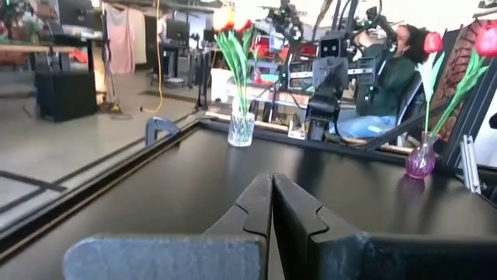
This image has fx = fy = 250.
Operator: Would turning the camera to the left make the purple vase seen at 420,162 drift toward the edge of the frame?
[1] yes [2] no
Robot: 1
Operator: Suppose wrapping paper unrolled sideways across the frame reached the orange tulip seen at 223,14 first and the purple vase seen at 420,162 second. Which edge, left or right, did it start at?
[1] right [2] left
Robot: 2
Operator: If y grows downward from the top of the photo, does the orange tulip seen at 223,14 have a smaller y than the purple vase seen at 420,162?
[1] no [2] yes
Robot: 2
